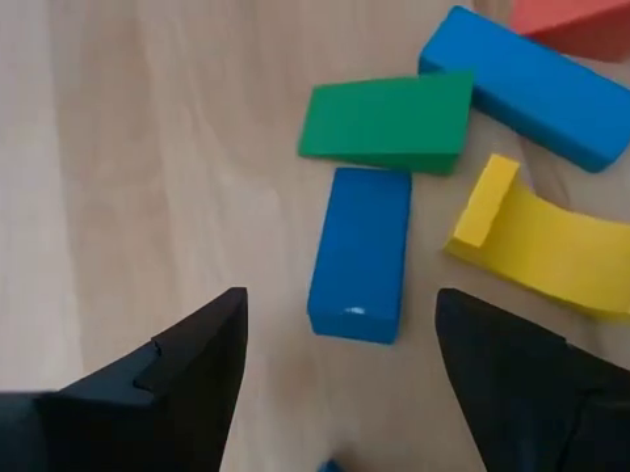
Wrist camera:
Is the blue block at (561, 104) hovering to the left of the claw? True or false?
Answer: false
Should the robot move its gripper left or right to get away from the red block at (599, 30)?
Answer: left
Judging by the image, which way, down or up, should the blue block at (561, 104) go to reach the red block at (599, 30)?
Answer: up
